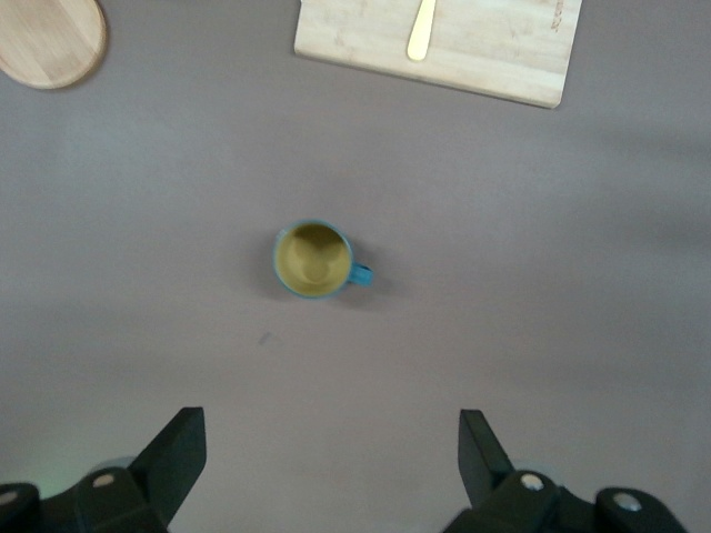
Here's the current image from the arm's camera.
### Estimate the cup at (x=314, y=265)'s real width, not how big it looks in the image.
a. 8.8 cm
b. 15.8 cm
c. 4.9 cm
a

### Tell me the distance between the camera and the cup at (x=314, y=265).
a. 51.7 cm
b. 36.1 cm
a

